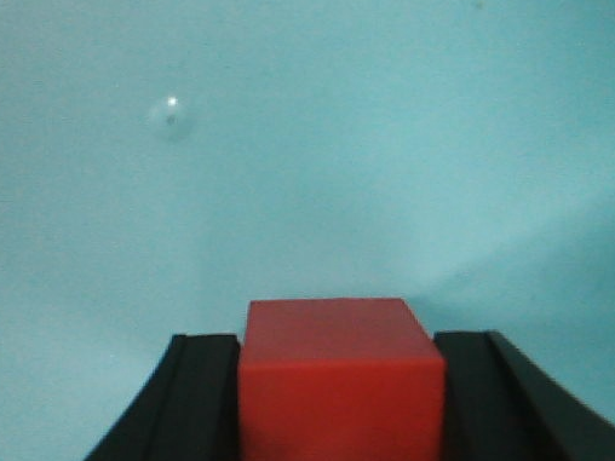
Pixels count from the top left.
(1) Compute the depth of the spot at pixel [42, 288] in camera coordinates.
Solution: 0.140 metres
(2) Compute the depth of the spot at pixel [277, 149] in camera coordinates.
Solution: 0.142 metres
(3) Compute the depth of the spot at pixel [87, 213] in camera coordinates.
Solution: 0.139 metres
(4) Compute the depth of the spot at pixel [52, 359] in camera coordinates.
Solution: 0.142 metres
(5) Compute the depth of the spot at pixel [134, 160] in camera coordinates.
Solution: 0.138 metres
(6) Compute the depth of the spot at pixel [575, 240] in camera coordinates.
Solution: 0.153 metres
